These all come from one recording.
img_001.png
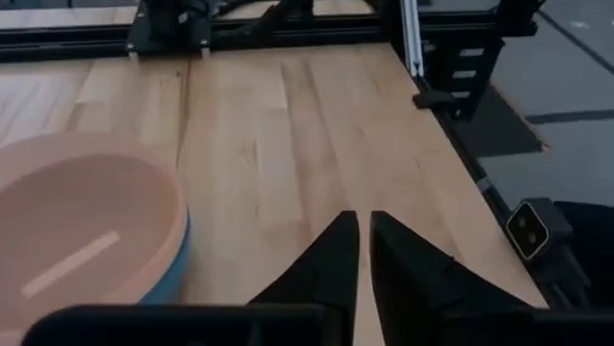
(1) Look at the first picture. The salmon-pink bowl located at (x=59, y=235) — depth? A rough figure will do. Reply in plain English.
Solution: It's roughly 349 mm from the lens.
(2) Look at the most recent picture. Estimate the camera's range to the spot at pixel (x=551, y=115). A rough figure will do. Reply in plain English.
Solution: It's 1965 mm away.
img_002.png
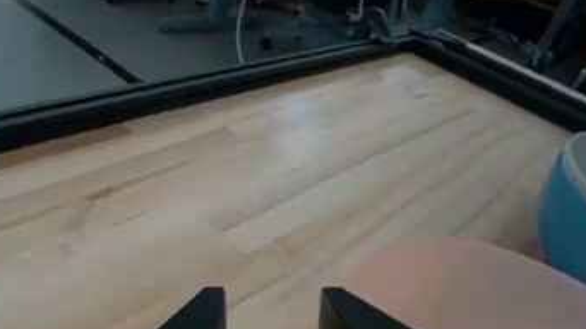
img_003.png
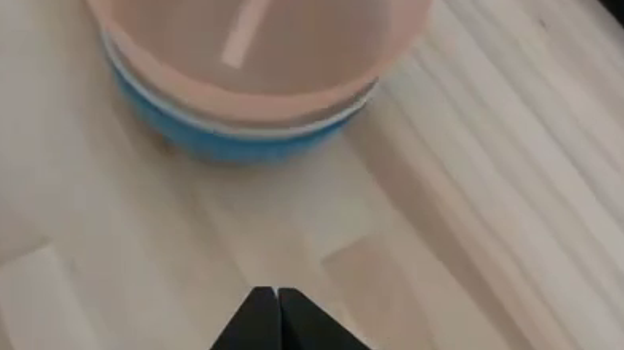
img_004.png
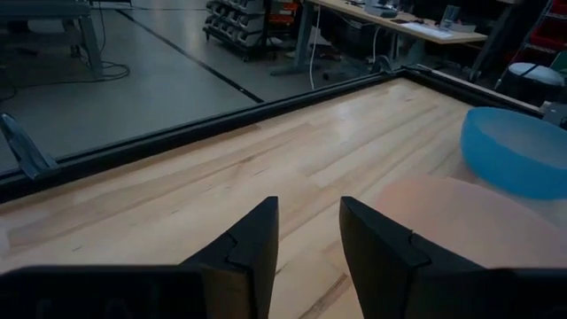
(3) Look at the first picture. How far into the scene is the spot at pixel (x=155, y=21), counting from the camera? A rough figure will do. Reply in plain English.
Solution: Its depth is about 597 mm.
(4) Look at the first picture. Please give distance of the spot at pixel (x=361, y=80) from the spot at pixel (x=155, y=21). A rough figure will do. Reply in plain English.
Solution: Roughly 323 mm in a straight line.
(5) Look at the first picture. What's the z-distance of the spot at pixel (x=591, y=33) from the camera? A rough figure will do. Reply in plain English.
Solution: Estimated at 2585 mm.
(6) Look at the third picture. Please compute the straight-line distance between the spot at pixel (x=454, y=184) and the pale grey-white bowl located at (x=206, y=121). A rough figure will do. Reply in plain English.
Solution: ~194 mm
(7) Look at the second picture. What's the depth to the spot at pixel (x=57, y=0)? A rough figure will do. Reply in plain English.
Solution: Looks like 2747 mm.
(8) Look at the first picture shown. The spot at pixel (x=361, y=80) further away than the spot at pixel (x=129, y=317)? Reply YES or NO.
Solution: YES
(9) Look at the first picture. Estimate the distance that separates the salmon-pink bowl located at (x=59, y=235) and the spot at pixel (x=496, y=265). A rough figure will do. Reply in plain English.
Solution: About 397 mm, straight-line.
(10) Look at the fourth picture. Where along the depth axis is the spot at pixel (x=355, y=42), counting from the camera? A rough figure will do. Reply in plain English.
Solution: Its depth is about 2651 mm.
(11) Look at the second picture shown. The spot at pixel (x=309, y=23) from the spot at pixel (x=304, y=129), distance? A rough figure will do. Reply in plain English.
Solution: approx 3040 mm
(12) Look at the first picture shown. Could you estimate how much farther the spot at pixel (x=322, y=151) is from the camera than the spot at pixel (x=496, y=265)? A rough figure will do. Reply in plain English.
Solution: Close to 109 mm.
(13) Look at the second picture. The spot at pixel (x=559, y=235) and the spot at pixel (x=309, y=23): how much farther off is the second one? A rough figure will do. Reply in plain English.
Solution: It's 3030 mm deeper.
